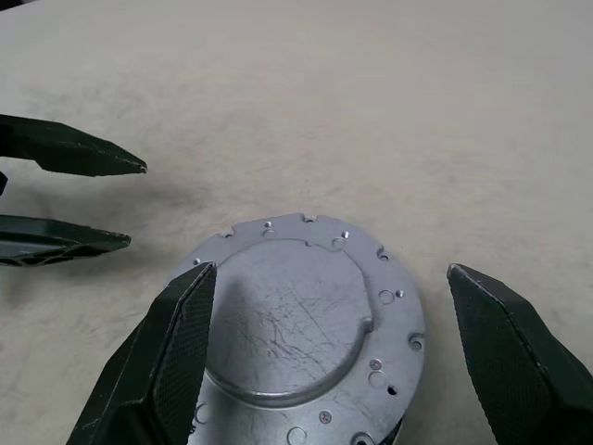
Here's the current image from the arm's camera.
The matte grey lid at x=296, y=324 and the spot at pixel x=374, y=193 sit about 7.2 centimeters from each other.
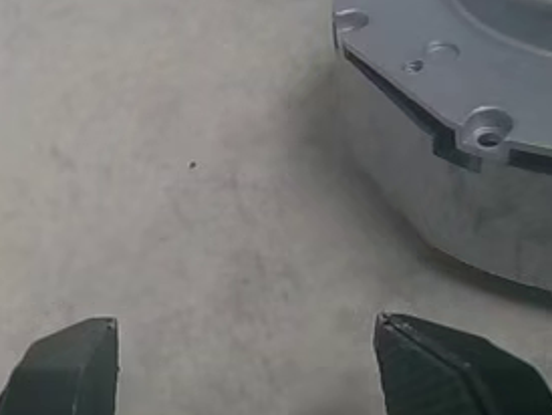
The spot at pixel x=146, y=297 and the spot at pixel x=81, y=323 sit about 1.5 centimeters from each other.
